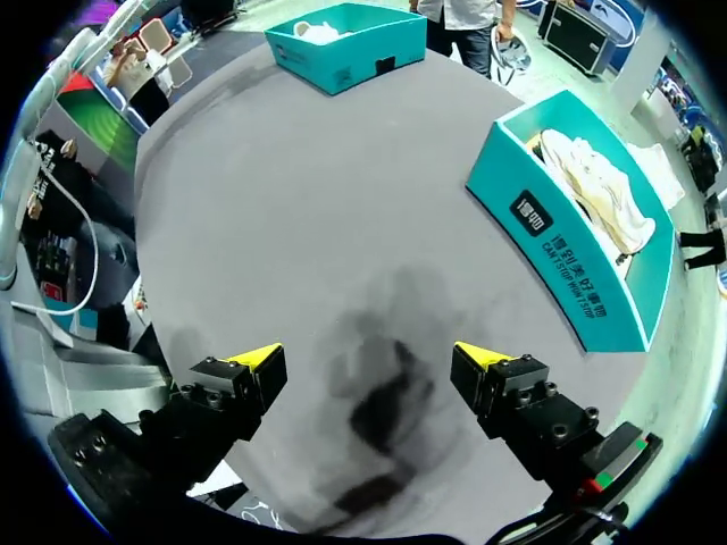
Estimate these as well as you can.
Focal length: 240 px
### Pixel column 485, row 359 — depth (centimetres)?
8.9

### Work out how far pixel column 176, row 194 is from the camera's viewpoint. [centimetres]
42.0

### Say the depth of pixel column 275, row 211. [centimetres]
37.3

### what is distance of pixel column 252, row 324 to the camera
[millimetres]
325

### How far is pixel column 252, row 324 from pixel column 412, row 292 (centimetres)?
24.0

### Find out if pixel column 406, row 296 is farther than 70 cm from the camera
no

